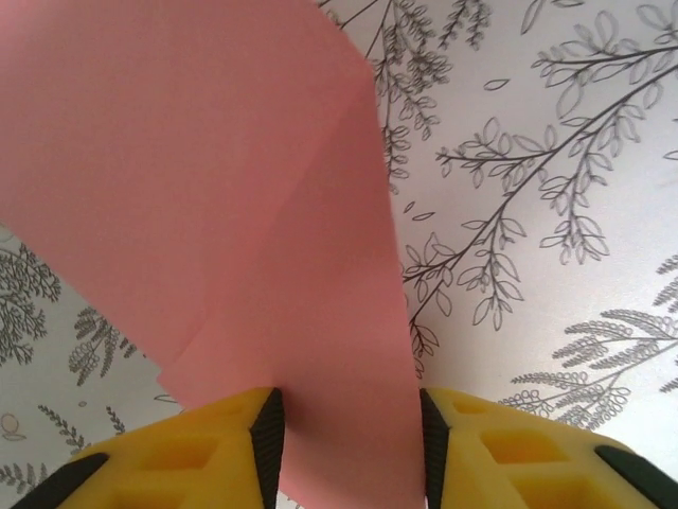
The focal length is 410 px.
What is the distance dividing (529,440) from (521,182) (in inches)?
2.46

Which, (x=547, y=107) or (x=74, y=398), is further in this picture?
(x=74, y=398)

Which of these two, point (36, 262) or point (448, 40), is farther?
point (36, 262)

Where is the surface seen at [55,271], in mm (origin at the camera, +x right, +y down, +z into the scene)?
(-96, 6, 136)

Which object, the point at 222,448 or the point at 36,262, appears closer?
the point at 222,448

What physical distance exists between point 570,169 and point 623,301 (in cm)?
3.5

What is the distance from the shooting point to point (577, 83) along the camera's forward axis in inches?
3.93

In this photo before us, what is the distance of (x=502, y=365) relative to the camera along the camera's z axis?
0.11 metres

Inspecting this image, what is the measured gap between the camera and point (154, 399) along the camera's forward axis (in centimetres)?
13.4

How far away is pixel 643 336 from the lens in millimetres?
101

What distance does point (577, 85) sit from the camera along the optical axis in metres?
0.10

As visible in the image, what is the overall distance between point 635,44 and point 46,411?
20.8 centimetres

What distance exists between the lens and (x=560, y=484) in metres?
0.06

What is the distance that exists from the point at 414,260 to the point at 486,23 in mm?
63

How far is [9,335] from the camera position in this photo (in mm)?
144

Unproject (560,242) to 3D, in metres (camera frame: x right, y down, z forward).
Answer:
(0.055, -0.003, 0.104)

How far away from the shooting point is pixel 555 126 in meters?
0.10

